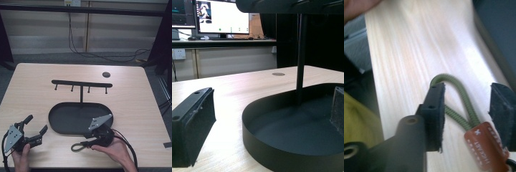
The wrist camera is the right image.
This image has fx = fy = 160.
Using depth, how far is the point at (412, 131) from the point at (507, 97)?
Around 2.0 in, point to point.
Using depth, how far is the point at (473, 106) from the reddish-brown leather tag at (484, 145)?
Around 1.5 in, point to point.
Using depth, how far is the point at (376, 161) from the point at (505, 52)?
Around 6.0 in, point to point.
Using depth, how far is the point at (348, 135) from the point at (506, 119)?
Around 8.0 in, point to point.
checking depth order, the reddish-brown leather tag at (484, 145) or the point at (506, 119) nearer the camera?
It's the point at (506, 119).
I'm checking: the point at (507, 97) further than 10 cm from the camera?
no
